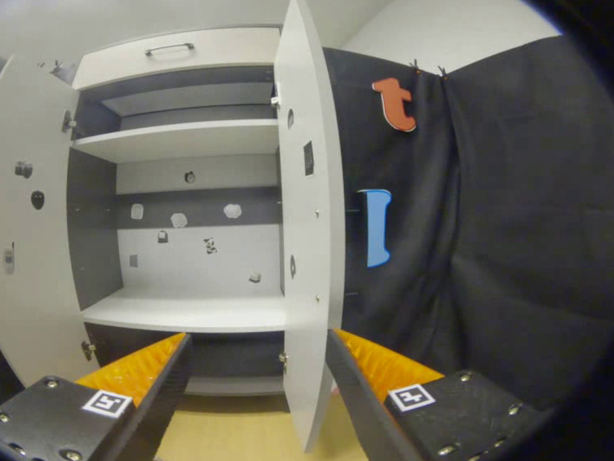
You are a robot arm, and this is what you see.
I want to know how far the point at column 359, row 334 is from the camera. 0.974 meters
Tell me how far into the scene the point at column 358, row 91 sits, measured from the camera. 0.854 meters
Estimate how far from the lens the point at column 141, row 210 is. 0.633 meters
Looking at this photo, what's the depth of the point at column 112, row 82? 0.366 meters
